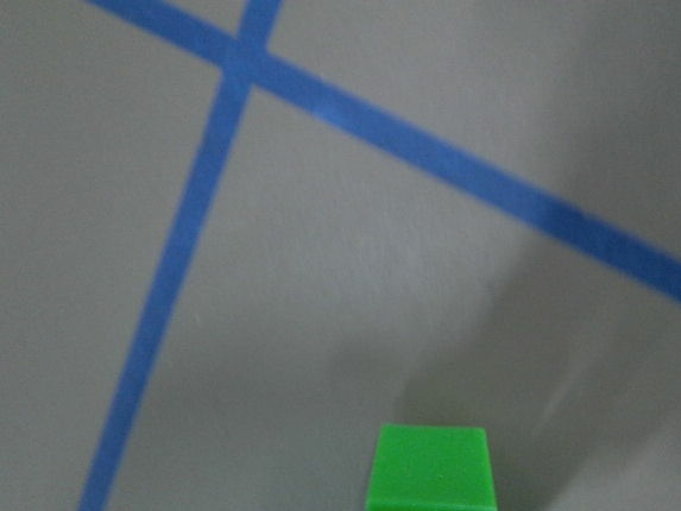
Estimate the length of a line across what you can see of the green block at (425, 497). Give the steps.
True size ≈ 3.1 cm
Edges: (367, 497), (495, 497)
Size in the image = 495 - 367 = 128 px
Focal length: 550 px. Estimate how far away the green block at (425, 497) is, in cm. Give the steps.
Distance = focal length × true size / size in the image = 550 × 3.1 / 128 = 13.3 cm
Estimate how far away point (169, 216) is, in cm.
18.1
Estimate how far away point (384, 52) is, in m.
0.157
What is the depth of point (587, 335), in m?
0.163
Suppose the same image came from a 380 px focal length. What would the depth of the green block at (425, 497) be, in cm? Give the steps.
Distance = focal length × true size / size in the image = 380 × 3.1 / 128 = 9.2 cm
